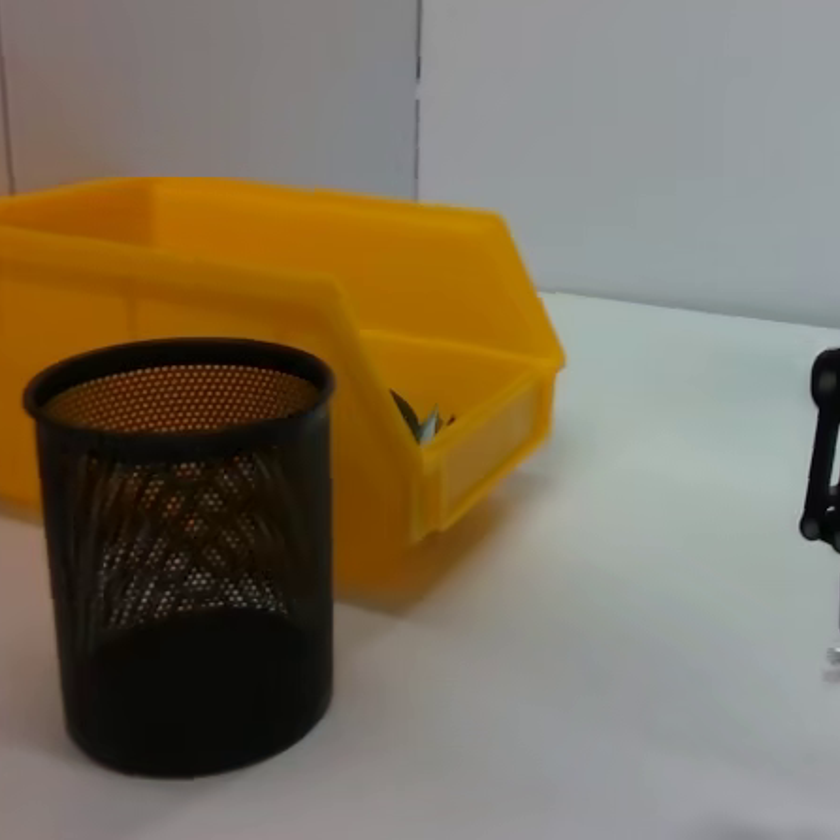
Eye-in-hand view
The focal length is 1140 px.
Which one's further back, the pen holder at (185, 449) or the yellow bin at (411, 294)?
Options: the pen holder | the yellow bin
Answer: the yellow bin
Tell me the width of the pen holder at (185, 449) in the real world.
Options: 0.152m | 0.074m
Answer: 0.074m
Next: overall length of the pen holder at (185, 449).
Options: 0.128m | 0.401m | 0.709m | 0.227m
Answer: 0.128m
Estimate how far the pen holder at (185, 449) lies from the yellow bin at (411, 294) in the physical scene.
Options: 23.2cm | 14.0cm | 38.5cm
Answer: 23.2cm
